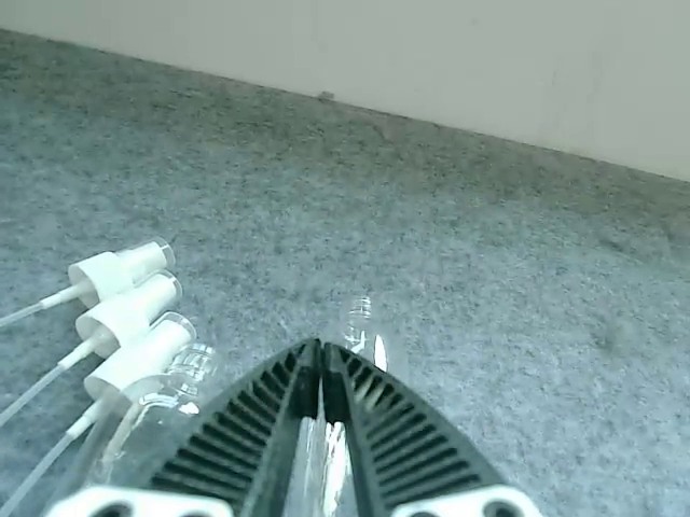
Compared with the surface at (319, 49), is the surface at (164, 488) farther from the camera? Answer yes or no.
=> No.
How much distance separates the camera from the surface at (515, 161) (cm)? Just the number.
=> 40.7
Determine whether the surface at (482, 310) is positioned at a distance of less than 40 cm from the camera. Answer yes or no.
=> Yes.
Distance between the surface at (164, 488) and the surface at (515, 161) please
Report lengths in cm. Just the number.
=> 38.8
